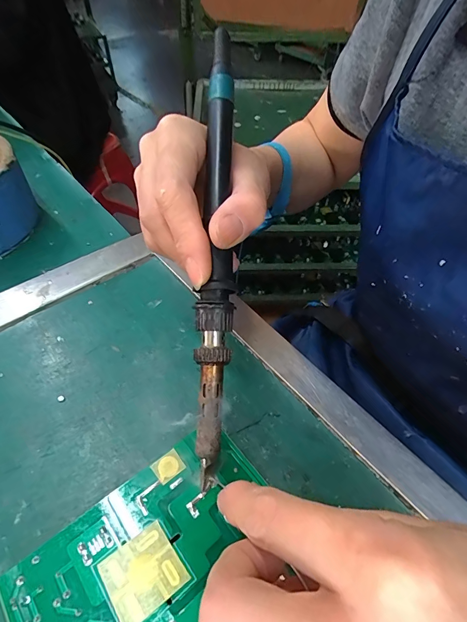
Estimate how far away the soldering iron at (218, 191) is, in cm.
17.8
